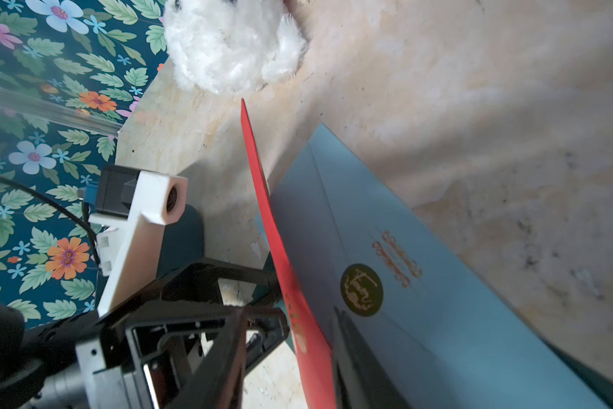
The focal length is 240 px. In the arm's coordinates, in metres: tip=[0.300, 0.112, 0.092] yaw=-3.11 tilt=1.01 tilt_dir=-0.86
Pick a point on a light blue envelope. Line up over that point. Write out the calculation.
Light blue envelope: pixel (410, 276)
Where the gripper would land: (374, 300)
Offset right in the image ≈ 0.022 m
Offset up in the image ≈ 0.015 m
Image right, in the arm's axes = (cos(yaw), sin(yaw)) = (cos(-3.11), sin(-3.11)) = (-1.000, -0.032)
Image up, in the arm's axes = (-sin(yaw), cos(yaw)) = (0.032, -1.000)
Move = offset right * image right + offset up * image up = 0.022 * (-1.000, -0.032) + 0.015 * (0.032, -1.000) = (-0.022, -0.016) m
Goal = tip + move = (0.300, 0.112) + (-0.022, -0.016) = (0.278, 0.096) m
Distance to move = sqrt((-0.022)^2 + (-0.016)^2) = 0.027 m
Already lined up (within 0.02 m)? 0.027 >= 0.02, so no
